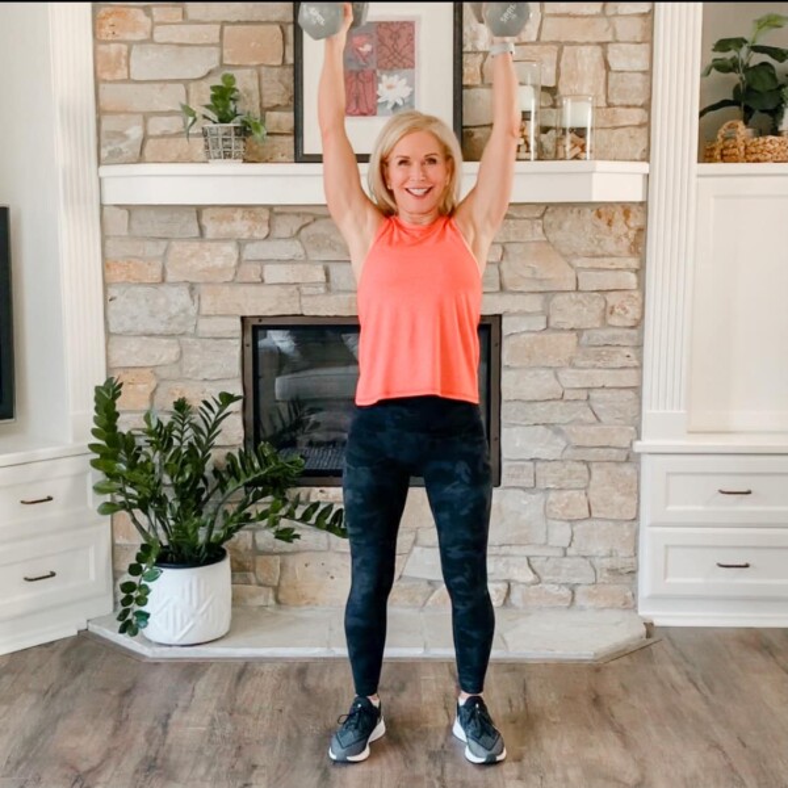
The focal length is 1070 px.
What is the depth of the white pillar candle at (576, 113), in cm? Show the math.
Edge pixels: (561, 113), (592, 113)
True size ≈ 9.5 cm
Apparent size = 592 − 561 = 31 px
Distance = focal length × true size / apparent size = 1070 × 9.5 / 31 = 327.9 cm
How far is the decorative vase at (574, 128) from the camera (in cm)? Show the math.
Edge pixels: (577, 95), (573, 160)
True size ≈ 19.6 cm
Apparent size = √((577 − 573)² + (160 − 95)²) = 65 px
Distance = focal length × true size / apparent size = 1070 × 19.6 / 65 = 322.6 cm
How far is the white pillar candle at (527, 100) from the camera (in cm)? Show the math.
Edge pixels: (527, 85), (527, 111)
True size ≈ 7.9 cm
Apparent size = 111 − 85 = 26 px
Distance = focal length × true size / apparent size = 1070 × 7.9 / 26 = 325.1 cm
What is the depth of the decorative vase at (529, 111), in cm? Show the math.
Edge pixels: (528, 61), (528, 160)
True size ≈ 29.9 cm
Apparent size = 160 − 61 = 99 px
Distance = focal length × true size / apparent size = 1070 × 29.9 / 99 = 323.2 cm
